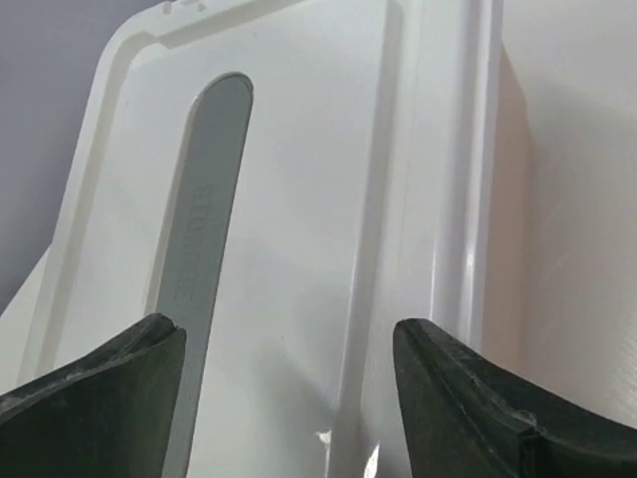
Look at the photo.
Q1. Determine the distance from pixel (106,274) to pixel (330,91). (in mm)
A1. ~125 millimeters

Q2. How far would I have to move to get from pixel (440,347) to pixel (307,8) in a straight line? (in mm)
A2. It's about 154 millimeters.

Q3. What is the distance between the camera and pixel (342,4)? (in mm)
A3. I'd estimate 210 millimeters.

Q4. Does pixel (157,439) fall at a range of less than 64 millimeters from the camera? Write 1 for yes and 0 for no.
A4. 0

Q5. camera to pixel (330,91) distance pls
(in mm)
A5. Somewhere near 201 millimeters.

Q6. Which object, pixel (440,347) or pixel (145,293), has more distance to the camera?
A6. Probably pixel (145,293).

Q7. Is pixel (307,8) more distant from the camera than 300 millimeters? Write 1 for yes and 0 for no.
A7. 0

